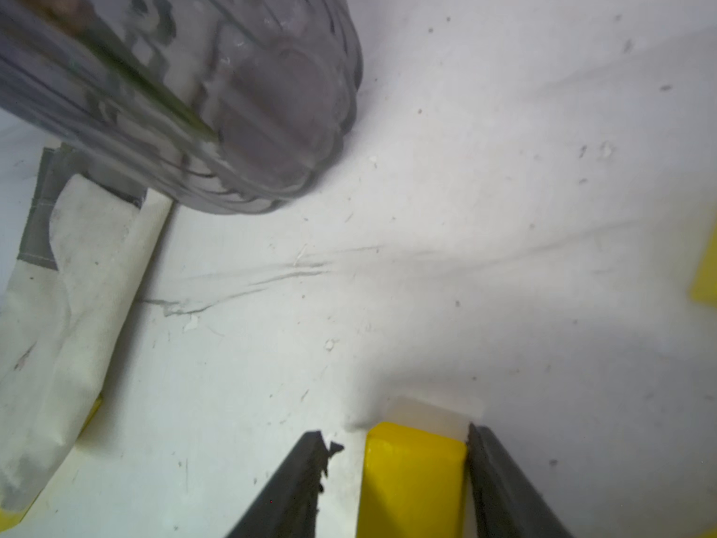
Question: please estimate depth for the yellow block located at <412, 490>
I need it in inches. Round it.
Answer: Maybe 3 inches.

